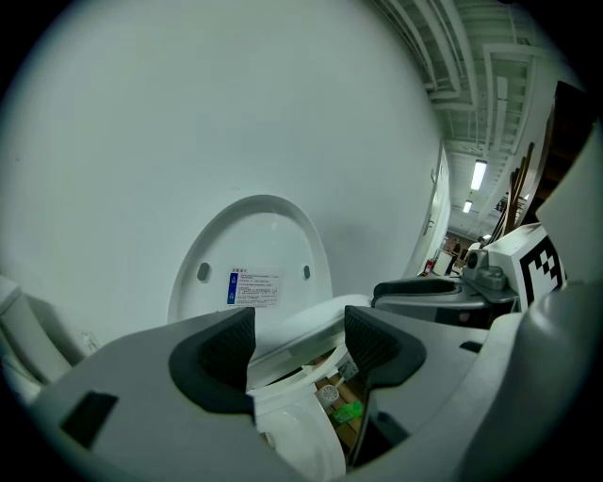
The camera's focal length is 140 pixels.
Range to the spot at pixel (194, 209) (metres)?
It's 0.277 metres away.
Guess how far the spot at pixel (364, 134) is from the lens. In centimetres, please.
That's 47.1 centimetres.
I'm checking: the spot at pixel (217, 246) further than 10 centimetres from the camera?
Yes
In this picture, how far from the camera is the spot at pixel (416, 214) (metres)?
About 1.098 metres from the camera.
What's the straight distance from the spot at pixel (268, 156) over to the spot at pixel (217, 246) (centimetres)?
Just about 25.3 centimetres.
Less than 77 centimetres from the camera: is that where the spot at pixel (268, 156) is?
Yes
